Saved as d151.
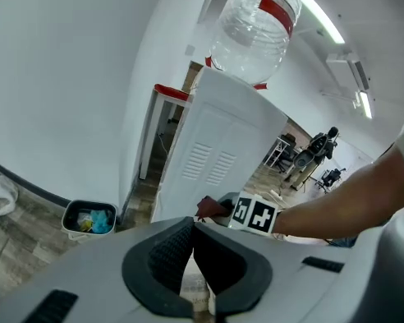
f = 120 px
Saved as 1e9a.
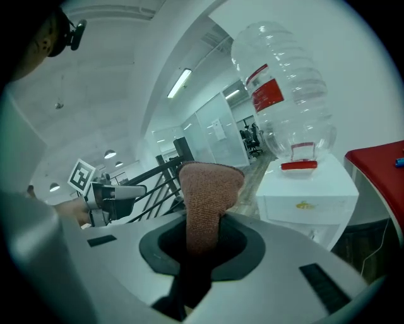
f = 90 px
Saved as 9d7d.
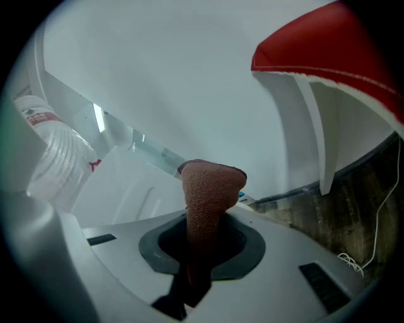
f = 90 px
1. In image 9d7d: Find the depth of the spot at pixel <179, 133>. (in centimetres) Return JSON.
{"answer_cm": 29.8}
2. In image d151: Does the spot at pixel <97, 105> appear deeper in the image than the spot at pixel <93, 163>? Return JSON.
{"answer": false}
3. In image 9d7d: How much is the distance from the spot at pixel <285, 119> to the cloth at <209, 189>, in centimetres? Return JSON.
{"answer_cm": 25.7}
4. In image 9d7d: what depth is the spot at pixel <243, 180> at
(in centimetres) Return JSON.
{"answer_cm": 8.9}
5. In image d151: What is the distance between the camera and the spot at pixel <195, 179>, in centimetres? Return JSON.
{"answer_cm": 38.5}
